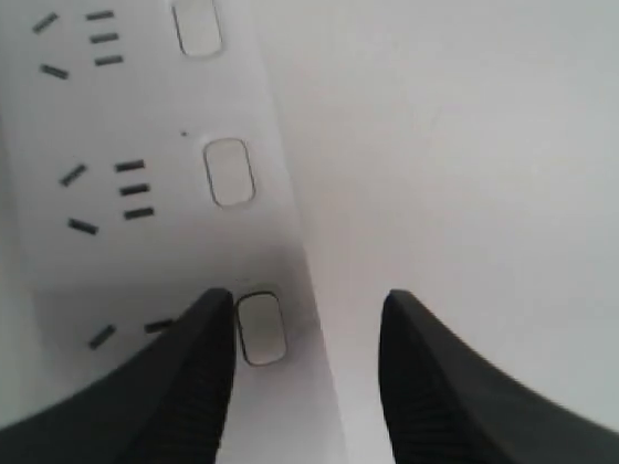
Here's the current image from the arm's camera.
Is the surface at (310, 316) in excess of 7 in from the lens?
No.
depth of the surface at (310, 183)
In inches, please. Number only.
6.9
Check whether the distance from the camera to the surface at (271, 25) is below 4 in.
No.
Which object lies further away from the lens, the surface at (252, 143) or the surface at (325, 6)?
surface at (325, 6)
Could you work out the distance between the surface at (271, 25) and the surface at (22, 99) in inches? Number only.
3.2
So how far away from us is the surface at (289, 230) in this picture in inches? Number only.
5.8
